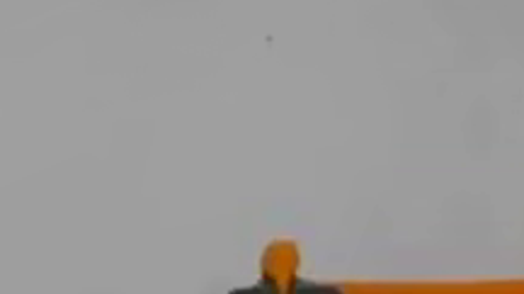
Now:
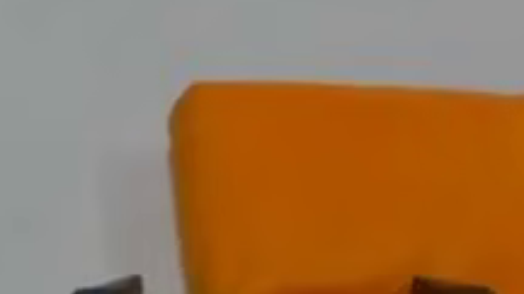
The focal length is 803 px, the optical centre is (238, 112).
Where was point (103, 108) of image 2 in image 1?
out of view
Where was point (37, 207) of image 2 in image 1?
out of view
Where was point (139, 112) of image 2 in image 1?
out of view
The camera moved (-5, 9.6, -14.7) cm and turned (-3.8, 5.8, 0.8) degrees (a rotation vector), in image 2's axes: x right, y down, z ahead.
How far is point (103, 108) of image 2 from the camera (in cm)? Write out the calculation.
Same point in image 1: out of view, so can't triangulate
Depth by eye ≈ 30.5 cm
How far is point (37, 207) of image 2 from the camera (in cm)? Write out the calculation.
Same point in image 1: out of view, so can't triangulate
Depth by eye ≈ 26.8 cm
